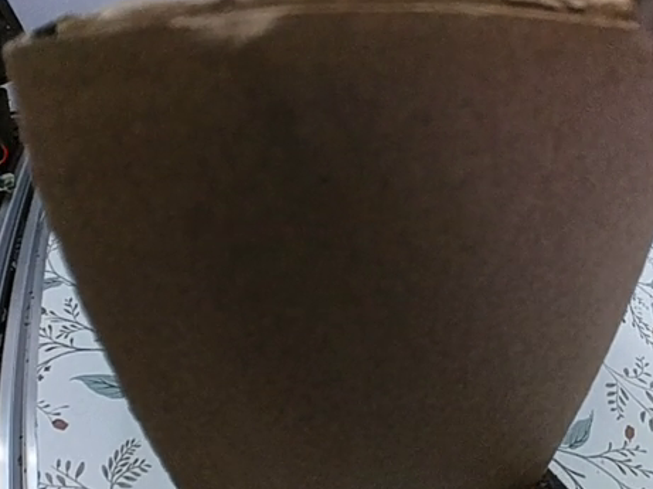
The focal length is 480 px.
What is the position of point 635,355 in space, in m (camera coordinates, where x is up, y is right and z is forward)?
(-0.071, 0.193, 0.256)

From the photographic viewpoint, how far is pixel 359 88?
0.117 ft

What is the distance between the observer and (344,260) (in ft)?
0.140

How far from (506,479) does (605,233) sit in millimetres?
47

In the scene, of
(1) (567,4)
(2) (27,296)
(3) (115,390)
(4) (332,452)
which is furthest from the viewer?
(2) (27,296)

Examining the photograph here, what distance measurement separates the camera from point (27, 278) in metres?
0.290

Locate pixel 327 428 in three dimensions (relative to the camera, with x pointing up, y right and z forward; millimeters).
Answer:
(-21, 0, 53)

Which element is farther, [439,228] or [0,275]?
[0,275]

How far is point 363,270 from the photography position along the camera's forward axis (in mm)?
44

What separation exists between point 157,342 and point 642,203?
0.054m

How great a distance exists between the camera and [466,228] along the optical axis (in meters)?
0.043

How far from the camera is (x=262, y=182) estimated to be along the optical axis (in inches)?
1.51

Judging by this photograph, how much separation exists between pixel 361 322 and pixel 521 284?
0.058 feet

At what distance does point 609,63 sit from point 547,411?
0.163ft

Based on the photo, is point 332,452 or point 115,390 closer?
point 332,452

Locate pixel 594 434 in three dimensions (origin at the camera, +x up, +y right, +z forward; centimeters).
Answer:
(-9.9, 13.5, 20.8)

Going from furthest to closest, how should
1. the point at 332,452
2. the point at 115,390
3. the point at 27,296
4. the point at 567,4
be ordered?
the point at 27,296, the point at 115,390, the point at 332,452, the point at 567,4

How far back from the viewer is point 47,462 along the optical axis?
0.586ft

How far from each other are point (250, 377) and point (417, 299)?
19 mm

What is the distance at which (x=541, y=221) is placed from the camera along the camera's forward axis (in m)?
0.044

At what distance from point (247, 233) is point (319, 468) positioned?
0.111 feet

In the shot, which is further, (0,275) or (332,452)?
(0,275)

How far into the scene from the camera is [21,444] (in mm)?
192
